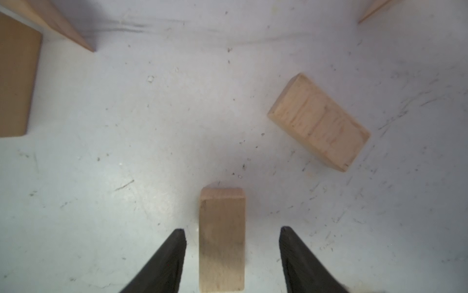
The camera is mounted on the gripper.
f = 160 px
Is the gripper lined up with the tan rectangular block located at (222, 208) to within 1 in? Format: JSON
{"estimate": true}
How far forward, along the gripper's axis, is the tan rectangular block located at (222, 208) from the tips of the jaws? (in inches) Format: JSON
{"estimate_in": 0.3}
